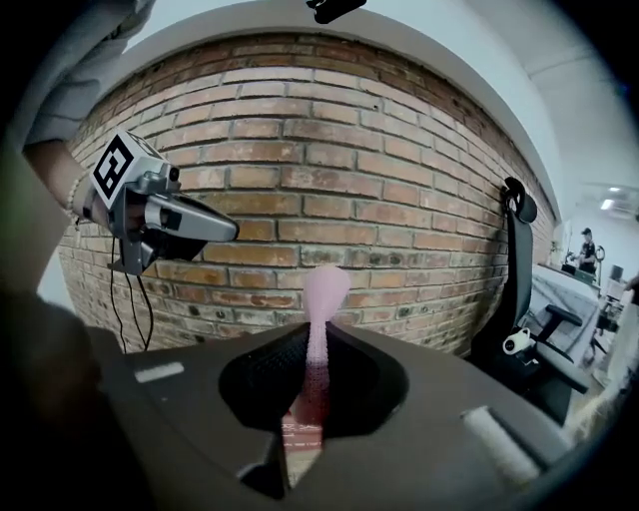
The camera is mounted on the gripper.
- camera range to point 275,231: 33 cm
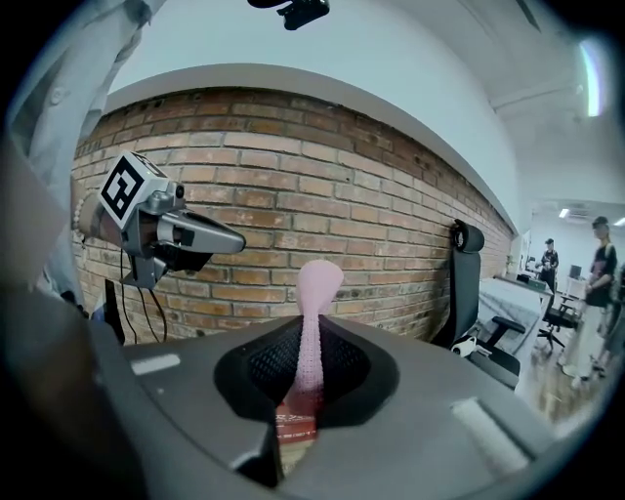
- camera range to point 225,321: 43 cm
